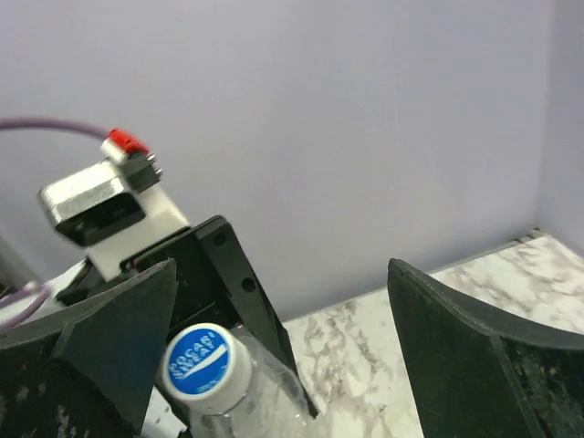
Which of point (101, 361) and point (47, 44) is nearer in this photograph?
point (101, 361)

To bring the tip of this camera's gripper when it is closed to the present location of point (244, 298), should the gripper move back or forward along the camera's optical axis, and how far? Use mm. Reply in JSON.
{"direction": "forward", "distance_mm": 63}

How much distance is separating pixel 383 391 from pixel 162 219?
0.56 meters

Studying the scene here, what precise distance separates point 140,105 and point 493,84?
613mm

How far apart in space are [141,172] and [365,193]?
56.9 cm

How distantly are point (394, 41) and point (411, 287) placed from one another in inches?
22.48

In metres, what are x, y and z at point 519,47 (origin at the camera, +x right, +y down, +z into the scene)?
(0.393, -0.304, 0.618)

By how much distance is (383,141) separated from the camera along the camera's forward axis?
665 millimetres

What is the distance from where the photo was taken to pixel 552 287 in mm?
693

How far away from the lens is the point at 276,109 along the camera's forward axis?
0.60 m

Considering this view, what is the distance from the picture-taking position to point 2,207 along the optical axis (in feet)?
1.98

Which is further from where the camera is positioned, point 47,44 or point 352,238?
point 352,238

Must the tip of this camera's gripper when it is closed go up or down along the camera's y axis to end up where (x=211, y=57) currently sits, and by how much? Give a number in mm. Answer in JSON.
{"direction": "up", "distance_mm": 269}

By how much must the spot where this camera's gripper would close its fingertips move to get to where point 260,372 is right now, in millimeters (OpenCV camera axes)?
(-10, 52, 19)

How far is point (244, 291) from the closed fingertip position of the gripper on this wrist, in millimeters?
73

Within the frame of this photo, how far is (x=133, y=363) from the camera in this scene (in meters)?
0.11

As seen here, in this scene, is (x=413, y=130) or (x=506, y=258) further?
(x=506, y=258)

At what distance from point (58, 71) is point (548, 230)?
39.26 inches

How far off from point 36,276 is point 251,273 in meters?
0.67

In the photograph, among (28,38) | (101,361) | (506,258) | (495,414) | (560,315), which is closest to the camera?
(495,414)

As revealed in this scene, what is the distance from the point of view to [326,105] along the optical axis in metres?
0.61

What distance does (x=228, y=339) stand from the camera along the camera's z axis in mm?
137

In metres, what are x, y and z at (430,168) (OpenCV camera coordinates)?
(0.270, -0.106, 0.712)

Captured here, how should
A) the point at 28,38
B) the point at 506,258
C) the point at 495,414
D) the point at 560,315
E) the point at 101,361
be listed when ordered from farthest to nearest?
1. the point at 506,258
2. the point at 560,315
3. the point at 28,38
4. the point at 101,361
5. the point at 495,414

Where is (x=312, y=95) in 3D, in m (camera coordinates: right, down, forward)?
(0.030, -0.211, 0.597)

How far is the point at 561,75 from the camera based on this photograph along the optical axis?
2.072 ft

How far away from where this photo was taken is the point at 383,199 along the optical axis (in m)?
0.73
